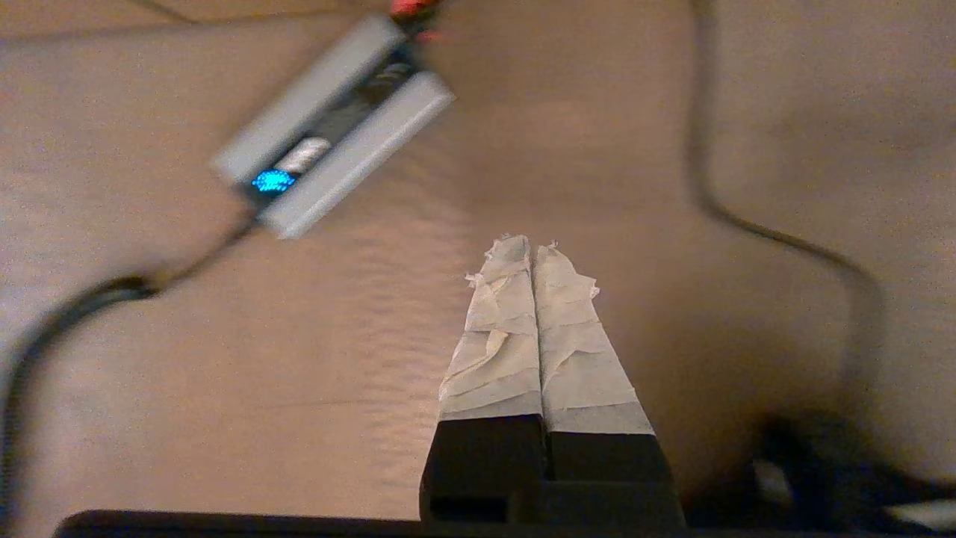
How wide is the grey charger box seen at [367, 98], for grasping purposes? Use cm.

about 10 cm

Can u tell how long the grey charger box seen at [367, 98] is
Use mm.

about 196 mm

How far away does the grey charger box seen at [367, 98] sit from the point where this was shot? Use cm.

about 45 cm

